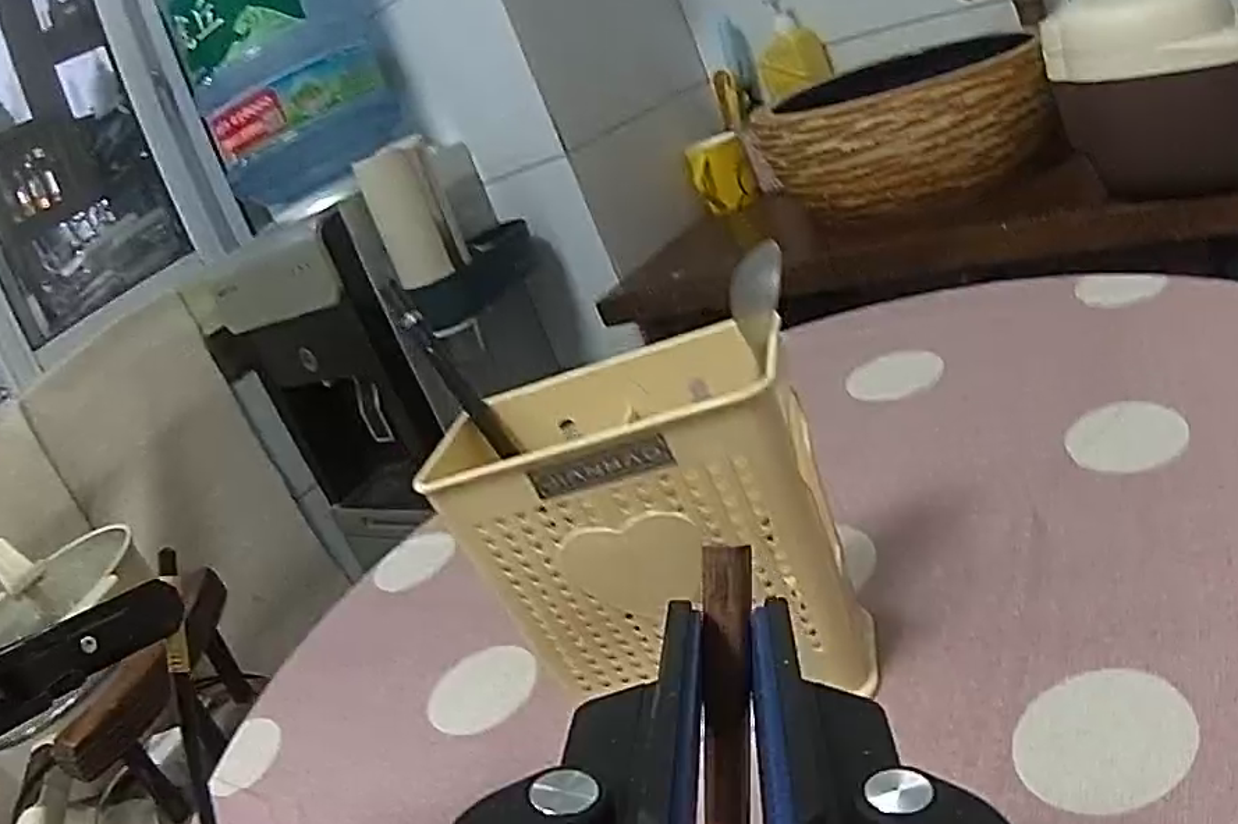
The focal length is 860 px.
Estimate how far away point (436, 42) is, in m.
1.033
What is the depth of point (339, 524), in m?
1.231
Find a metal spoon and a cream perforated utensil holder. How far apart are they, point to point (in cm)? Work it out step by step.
Metal spoon: pixel (758, 286), depth ≈ 31.6 cm
Cream perforated utensil holder: pixel (664, 448), depth ≈ 28.9 cm
Difference in the image plane ≈ 6.7 cm
Depth difference = 31.6 - 28.9 = 2.7 cm
Straight-line distance = √(difference in the image plane² + depth difference²) = √(6.7² + 2.7²) = 7.2 cm
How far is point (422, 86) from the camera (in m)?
1.083
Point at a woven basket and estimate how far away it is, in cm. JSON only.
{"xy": [943, 123], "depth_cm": 81.2}
